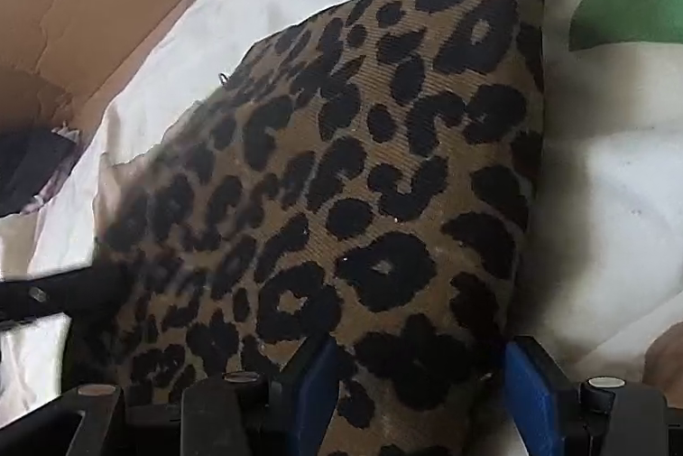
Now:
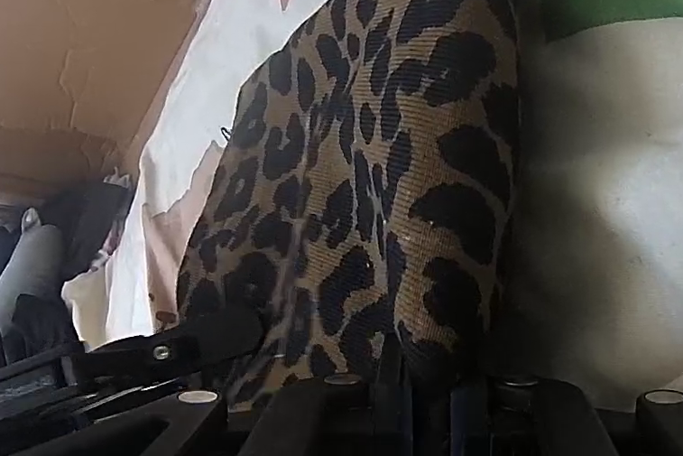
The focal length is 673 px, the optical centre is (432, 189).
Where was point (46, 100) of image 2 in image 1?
[20, 36]
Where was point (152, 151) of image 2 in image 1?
[119, 106]
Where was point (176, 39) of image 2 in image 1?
[165, 7]
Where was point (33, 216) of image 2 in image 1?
out of view
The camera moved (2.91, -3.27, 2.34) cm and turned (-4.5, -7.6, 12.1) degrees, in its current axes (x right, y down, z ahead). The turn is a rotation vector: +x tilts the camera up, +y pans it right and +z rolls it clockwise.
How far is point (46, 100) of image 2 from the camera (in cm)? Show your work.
Same point in image 1: (20, 36)
Lens distortion: too large to triangulate
Depth ≈ 68.3 cm
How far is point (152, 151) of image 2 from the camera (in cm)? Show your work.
Same point in image 1: (119, 106)
Lens distortion: too large to triangulate
Depth ≈ 56.1 cm
